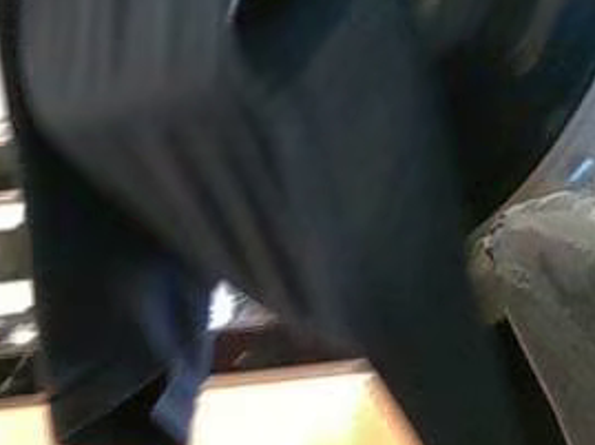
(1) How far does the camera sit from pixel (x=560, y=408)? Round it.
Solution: Depth: 10cm.
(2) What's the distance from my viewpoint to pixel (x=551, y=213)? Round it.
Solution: Somewhere near 10cm.
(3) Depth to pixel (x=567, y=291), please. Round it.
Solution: Around 9cm.
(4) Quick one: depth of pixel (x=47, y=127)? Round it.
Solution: It's roughly 51cm from the lens.
